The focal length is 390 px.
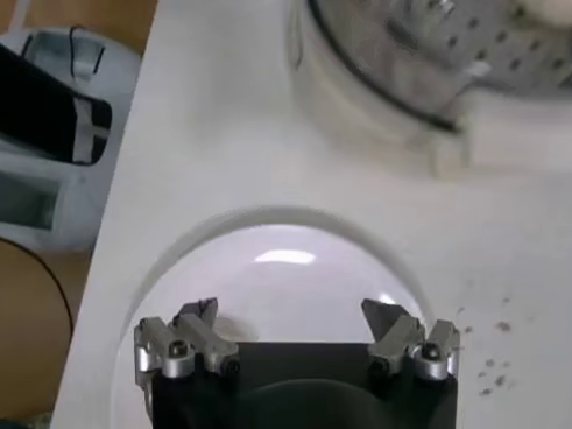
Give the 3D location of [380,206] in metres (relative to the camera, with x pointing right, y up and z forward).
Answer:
(0.103, 0.008, 0.427)

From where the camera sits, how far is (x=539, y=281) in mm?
426

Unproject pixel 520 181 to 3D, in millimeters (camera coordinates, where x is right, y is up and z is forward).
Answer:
(265, 38, 445)

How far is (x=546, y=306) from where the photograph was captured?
0.42m

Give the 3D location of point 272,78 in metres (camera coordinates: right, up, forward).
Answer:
(-0.017, 0.155, 0.443)

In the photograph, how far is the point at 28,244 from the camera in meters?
0.89

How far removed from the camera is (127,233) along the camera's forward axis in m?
0.40

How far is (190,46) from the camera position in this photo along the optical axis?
443mm

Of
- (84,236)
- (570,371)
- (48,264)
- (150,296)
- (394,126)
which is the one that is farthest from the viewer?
(48,264)

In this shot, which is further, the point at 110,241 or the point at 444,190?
the point at 444,190

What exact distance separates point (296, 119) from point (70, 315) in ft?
3.27

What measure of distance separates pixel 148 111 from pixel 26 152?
2.147ft

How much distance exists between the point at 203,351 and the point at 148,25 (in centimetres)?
134.5

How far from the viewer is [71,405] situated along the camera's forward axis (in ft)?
1.19

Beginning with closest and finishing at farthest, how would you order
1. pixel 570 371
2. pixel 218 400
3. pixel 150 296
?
pixel 218 400
pixel 150 296
pixel 570 371

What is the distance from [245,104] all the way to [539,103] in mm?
286

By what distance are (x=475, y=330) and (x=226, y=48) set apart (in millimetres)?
416

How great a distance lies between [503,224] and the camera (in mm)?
434

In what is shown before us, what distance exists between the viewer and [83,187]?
0.90 meters

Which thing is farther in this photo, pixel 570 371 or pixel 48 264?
pixel 48 264

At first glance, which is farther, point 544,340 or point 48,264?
point 48,264

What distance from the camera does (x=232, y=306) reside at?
0.39 m

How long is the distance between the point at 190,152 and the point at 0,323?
1.04 m
